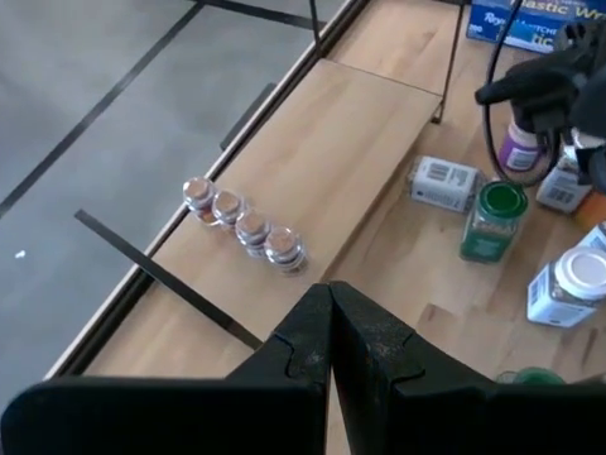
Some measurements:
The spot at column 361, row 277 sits 50 cm from the camera.
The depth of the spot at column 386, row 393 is 6 cm.
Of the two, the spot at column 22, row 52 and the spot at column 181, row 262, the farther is the spot at column 22, row 52.
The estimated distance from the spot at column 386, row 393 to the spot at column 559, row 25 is 70 cm.
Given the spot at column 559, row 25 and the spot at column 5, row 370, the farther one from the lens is the spot at column 5, row 370.
